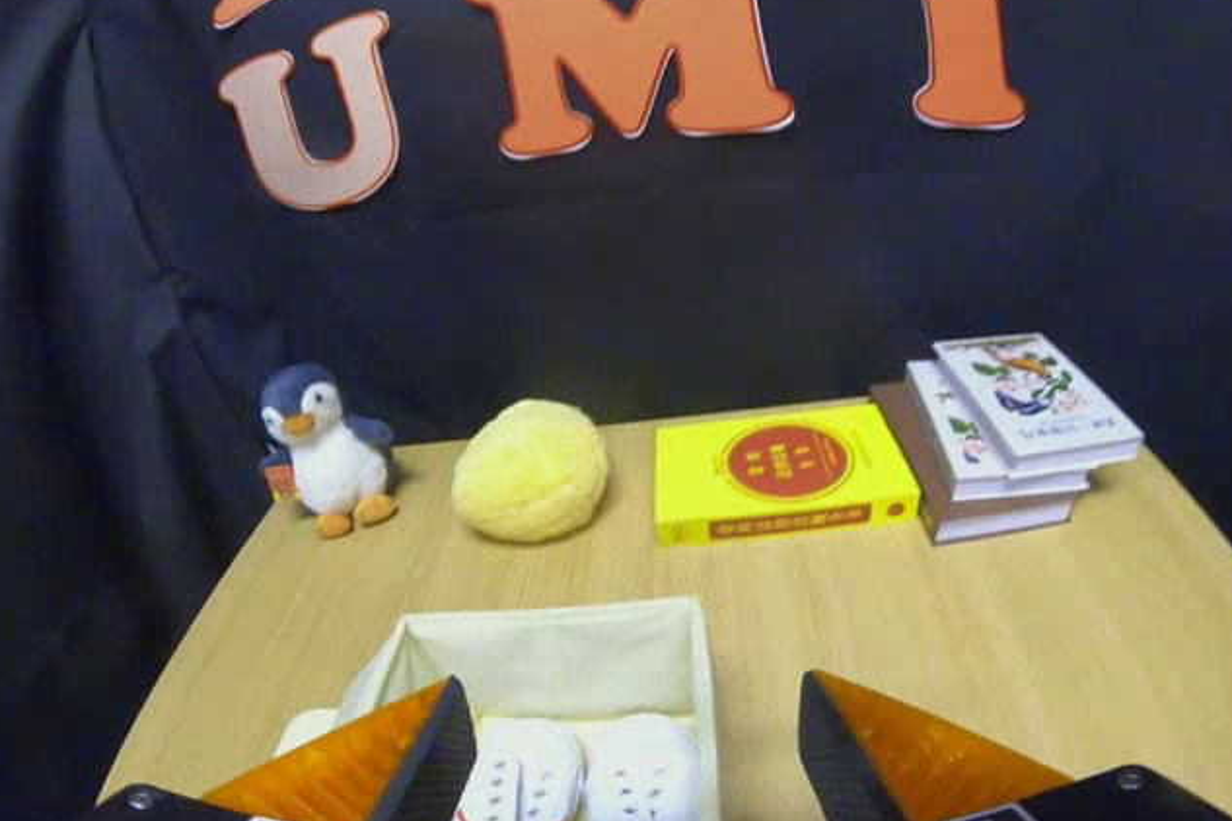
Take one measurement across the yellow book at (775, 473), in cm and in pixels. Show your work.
True size: about 27.2 cm
Endpoints: (657, 487), (905, 459)
Apparent size = sqrt((905 - 657)^2 + (487 - 459)^2) = 250 px
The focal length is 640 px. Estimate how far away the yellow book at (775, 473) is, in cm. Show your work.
Distance from the camera = focal length * true size / apparent size = 640 * 27.2 / 250 = 69.6 cm
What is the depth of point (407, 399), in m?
1.034
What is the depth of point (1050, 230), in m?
0.706
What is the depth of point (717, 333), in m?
0.880
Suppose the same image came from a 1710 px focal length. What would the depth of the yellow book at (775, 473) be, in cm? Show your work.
Distance from the camera = focal length * true size / apparent size = 1710 * 27.2 / 250 = 186.0 cm
